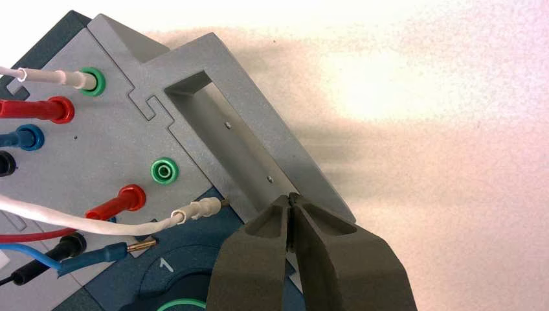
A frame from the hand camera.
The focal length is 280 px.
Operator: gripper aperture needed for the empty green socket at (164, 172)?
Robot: about 14 mm
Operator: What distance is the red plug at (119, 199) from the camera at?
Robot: about 134 mm
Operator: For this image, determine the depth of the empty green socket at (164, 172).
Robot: about 139 mm
